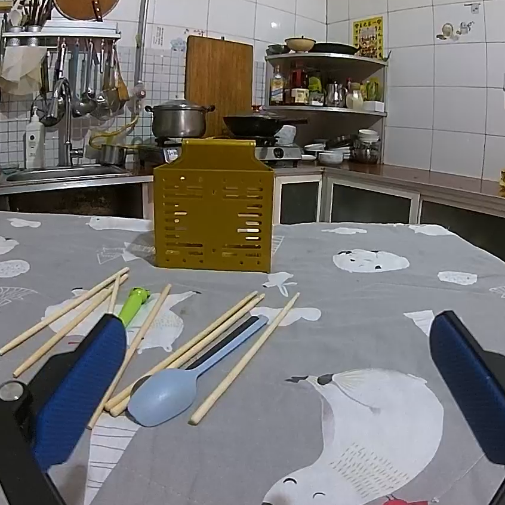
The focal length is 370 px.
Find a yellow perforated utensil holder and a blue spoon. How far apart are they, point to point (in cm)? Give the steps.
Yellow perforated utensil holder: at (216, 193), depth ≈ 45.2 cm
Blue spoon: at (170, 392), depth ≈ 21.6 cm
Difference across the image ≈ 14.1 cm
Depth difference = 45.2 - 21.6 = 23.6 cm
Total distance = √(difference across the image² + depth difference²) = √(14.1² + 23.6²) = 27.5 cm
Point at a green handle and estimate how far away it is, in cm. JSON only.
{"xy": [140, 295], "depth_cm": 36.2}
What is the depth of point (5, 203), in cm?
103.4
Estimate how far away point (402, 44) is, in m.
1.99
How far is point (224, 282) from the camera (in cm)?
43.1
